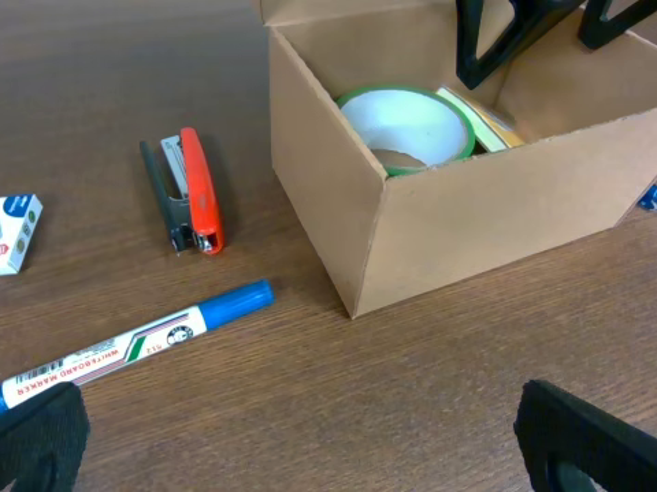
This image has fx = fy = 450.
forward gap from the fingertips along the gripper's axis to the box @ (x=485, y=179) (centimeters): 11
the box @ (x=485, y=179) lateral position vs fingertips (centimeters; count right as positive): +7
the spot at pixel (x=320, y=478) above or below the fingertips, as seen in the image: below
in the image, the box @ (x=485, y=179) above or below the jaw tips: above
